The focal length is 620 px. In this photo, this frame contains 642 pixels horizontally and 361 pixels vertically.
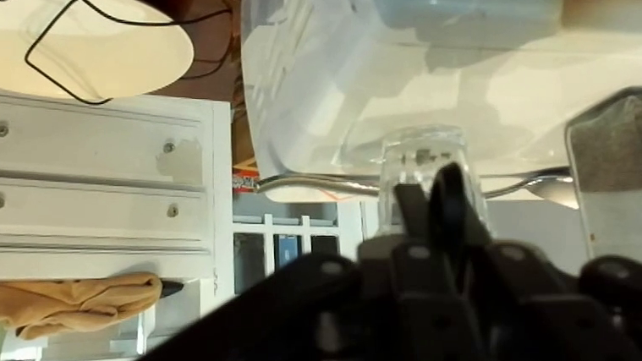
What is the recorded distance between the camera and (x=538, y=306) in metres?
0.10

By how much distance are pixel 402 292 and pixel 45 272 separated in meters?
1.52

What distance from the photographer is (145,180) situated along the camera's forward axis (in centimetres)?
164.0

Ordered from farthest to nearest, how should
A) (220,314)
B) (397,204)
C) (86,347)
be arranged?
(86,347)
(397,204)
(220,314)

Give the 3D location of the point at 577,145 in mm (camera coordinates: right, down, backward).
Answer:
(101, -14, -245)

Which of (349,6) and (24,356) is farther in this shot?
(24,356)

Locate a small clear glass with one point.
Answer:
[424, 149]

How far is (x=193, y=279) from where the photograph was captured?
1670 millimetres

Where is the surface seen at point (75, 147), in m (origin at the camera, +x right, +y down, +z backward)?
(-0.620, -0.084, -1.560)

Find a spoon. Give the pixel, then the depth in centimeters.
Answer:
[551,184], 32.9 centimeters

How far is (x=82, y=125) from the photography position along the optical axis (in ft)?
5.18

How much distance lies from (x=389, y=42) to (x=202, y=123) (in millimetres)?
1647

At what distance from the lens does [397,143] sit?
25.2 centimetres

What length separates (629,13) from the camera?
185 millimetres

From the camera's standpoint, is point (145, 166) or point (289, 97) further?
point (145, 166)

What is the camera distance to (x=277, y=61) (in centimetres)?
28.1

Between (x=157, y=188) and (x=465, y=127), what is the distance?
149.2 centimetres

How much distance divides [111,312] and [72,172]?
372mm

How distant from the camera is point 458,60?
189 millimetres
